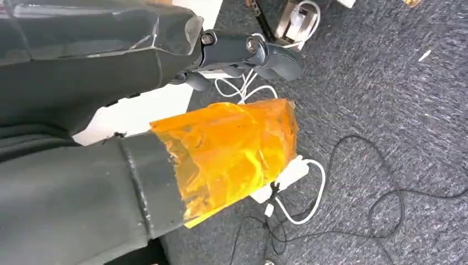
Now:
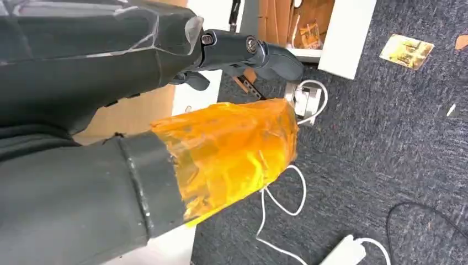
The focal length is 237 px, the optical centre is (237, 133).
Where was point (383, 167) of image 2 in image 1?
[347, 101]
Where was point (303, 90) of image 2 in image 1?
[301, 12]
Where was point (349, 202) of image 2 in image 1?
[309, 128]
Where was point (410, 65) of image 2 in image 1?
[408, 1]
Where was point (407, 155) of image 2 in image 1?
[370, 94]
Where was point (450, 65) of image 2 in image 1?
[444, 8]
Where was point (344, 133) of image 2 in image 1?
[324, 64]
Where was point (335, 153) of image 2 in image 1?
[311, 82]
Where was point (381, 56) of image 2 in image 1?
out of view
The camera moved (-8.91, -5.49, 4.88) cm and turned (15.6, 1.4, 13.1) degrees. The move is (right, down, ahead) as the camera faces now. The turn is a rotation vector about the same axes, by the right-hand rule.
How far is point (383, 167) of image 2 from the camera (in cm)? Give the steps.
Same point in image 1: (347, 101)
Lens distortion: small
Corrected for the turn = (347, 101) rotated by (-15.6, -1.4, -13.1) degrees = (336, 142)
Disparity in x = 336 - 383 = -47 px
Pixels from centre = 336 - 237 = 99 px
Depth = (focal length * move right - pixels from centre * move ahead) / disparity = (237 * (-8.91) - 99 * 4.88) / (-47) = (-2111.67 - 483.12) / (-47) = -2594.79 / (-47) = 55.2 cm
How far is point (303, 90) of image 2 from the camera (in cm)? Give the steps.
Same point in image 1: (301, 12)
Lens distortion: small
Corrected for the turn = (301, 12) rotated by (-15.6, -1.4, -13.1) degrees = (270, 76)
Disparity in x = 270 - 303 = -33 px
Pixels from centre = 270 - 237 = 33 px
Depth = (focal length * move right - pixels from centre * move ahead) / disparity = (237 * (-8.91) - 33 * 4.88) / (-33) = (-2111.67 - 161.04) / (-33) = -2272.71 / (-33) = 68.9 cm
